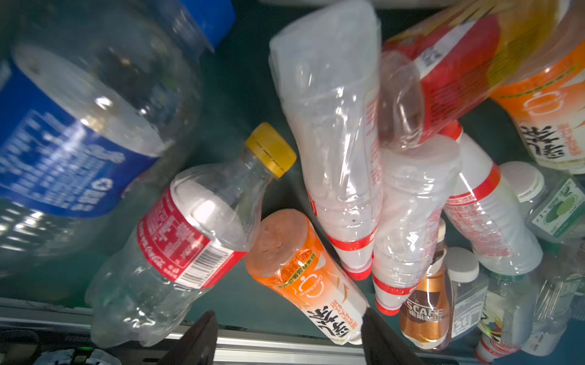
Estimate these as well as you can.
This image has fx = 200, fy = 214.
The sideways direction that takes the gripper away from the red-capped white bottle at (482, 207) is left.
The horizontal direction the orange-labelled bottle at (289, 262) must move in the image to reach the red-capped white bottle at (482, 207) is right.
In image terms, the vertical direction the orange-labelled bottle at (289, 262) must move to reach the red-capped white bottle at (482, 207) is up.
